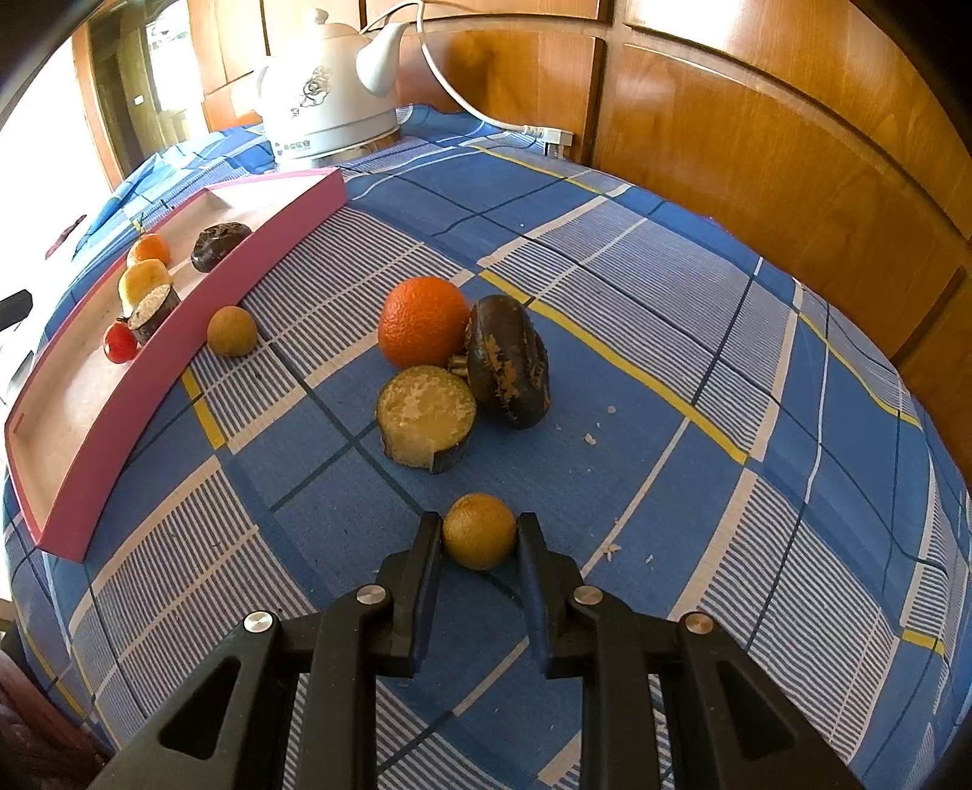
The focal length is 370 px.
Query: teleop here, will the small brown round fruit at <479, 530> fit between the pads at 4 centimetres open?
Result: Yes.
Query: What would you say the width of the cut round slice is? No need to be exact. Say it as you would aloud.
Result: Three centimetres.
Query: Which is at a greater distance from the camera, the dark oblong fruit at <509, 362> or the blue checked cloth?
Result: The blue checked cloth.
